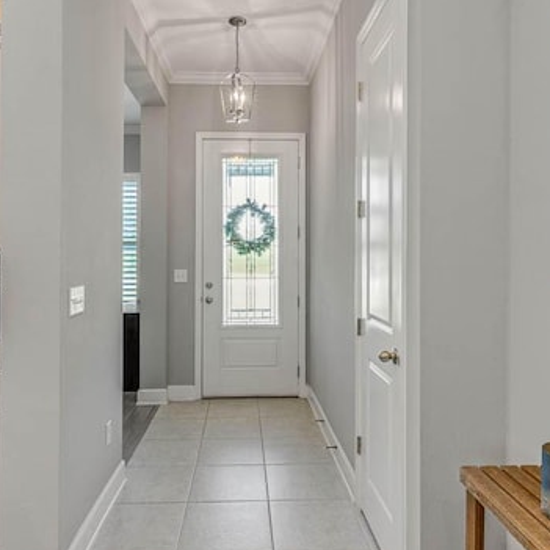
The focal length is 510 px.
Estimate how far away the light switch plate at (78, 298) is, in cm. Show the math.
Opposite edges: (77, 285), (77, 315)
True size ≈ 12.9 cm
Size in pixels = 315 - 285 = 30 px
Distance = focal length × true size / size in pixels = 510 × 12.9 / 30 = 219.3 cm
